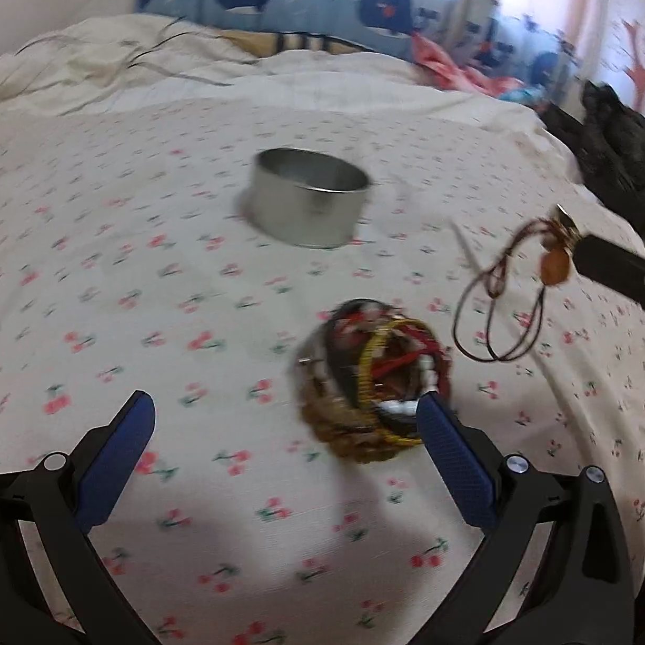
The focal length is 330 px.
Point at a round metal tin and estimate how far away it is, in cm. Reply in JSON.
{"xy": [309, 203], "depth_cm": 22.1}
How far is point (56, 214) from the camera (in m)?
0.236
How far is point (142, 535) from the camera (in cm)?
9.5
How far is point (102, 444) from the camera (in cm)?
7.4
